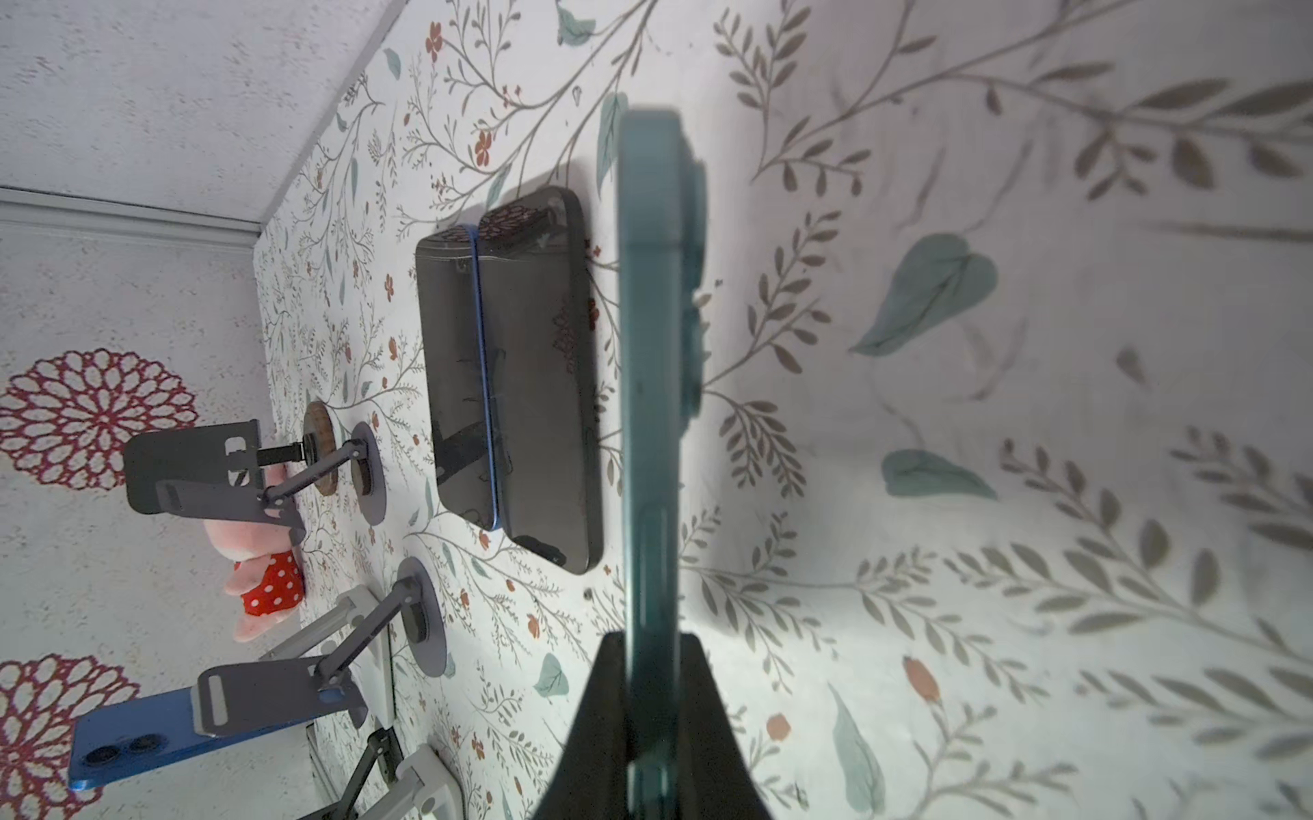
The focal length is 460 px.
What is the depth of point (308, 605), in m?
0.63
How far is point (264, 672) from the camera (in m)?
0.29
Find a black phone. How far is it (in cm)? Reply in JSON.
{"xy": [513, 422], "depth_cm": 21.5}
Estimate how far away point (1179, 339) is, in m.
0.08
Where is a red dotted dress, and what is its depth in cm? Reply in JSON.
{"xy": [280, 590], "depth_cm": 59.8}
